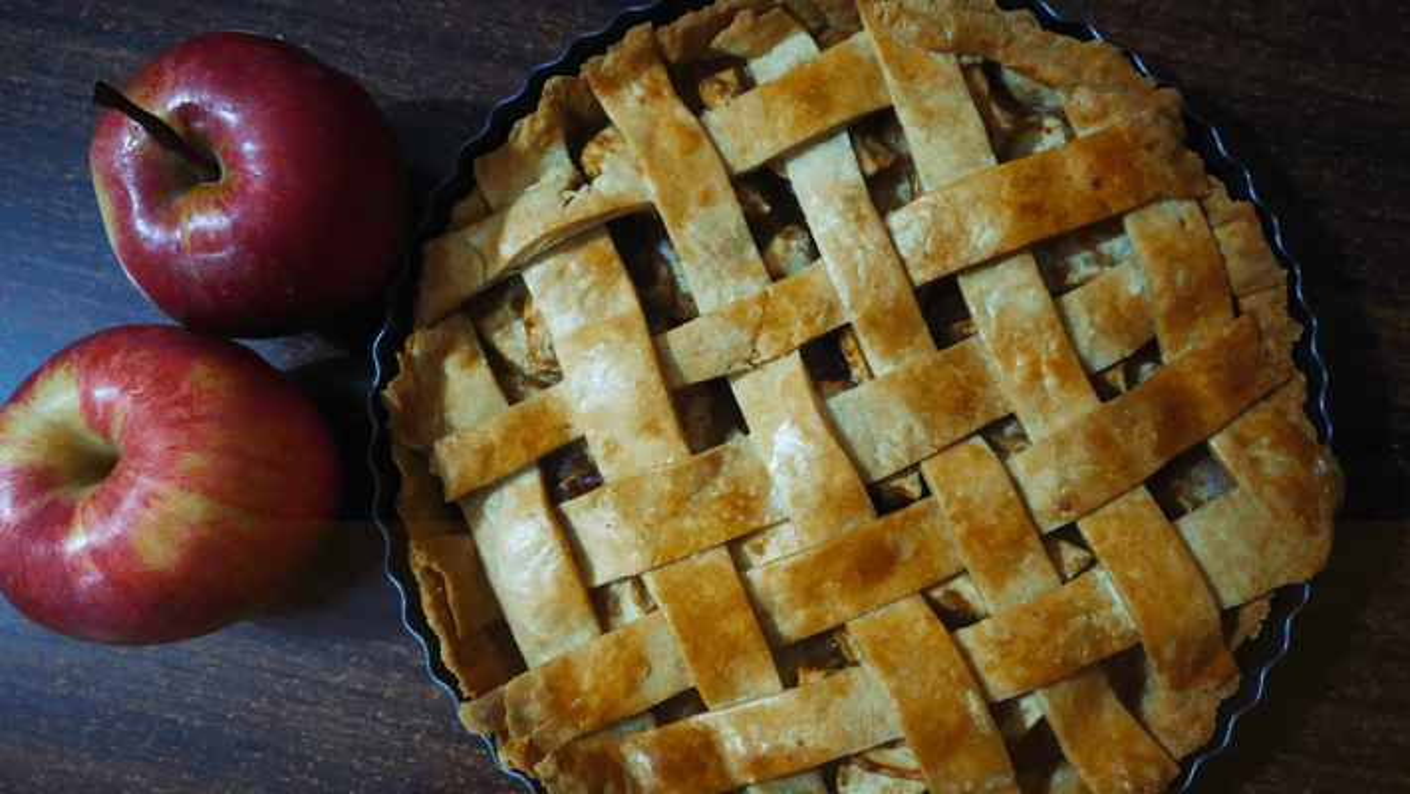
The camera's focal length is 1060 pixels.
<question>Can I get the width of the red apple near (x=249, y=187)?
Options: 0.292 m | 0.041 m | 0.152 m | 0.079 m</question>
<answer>0.079 m</answer>
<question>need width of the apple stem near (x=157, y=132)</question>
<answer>0.005 m.</answer>
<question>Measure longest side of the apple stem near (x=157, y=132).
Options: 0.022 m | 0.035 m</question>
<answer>0.035 m</answer>
